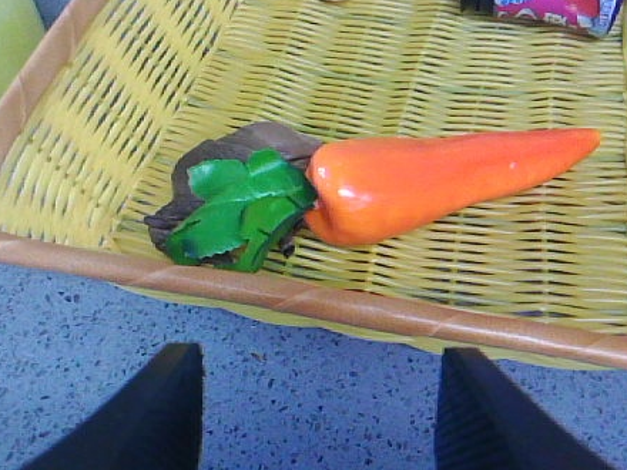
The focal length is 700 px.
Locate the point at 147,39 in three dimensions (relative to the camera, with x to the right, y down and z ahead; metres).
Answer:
(-0.077, -0.091, 0.326)

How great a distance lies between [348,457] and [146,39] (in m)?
0.205

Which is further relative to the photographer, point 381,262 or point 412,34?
point 412,34

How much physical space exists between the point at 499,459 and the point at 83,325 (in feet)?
0.784

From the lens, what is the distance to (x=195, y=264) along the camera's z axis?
25.6 cm

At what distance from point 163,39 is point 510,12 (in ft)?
0.595

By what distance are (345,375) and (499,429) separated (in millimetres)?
190

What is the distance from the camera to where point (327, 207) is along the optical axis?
10.37 inches

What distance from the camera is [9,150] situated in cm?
25.4

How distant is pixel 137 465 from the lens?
0.079m

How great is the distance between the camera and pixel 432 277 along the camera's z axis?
0.917ft

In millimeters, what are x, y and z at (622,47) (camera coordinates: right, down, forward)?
(163, -99, 369)

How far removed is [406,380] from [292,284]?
88 mm

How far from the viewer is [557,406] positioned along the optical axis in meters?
0.265

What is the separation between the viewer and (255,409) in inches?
10.54

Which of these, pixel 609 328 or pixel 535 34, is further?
pixel 535 34

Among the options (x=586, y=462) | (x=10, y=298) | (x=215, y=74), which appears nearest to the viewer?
(x=586, y=462)

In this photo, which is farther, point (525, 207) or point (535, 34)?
point (535, 34)

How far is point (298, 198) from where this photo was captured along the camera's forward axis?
26.3cm

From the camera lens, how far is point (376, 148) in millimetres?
275

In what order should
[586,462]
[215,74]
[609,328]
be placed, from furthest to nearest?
[215,74], [609,328], [586,462]

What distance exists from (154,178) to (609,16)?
9.43 inches

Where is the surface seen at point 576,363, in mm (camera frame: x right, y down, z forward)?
(78, 38, 209)
